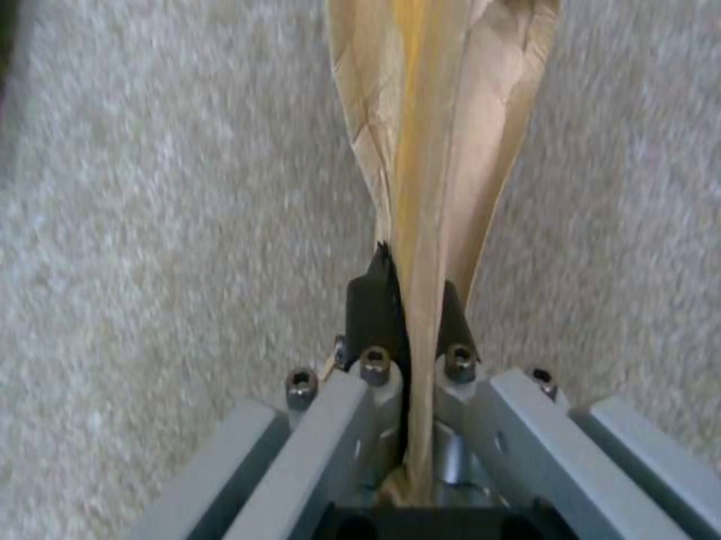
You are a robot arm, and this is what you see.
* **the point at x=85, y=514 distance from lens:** 0.15 m
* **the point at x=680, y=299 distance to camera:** 0.13 m
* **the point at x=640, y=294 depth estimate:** 0.13 m
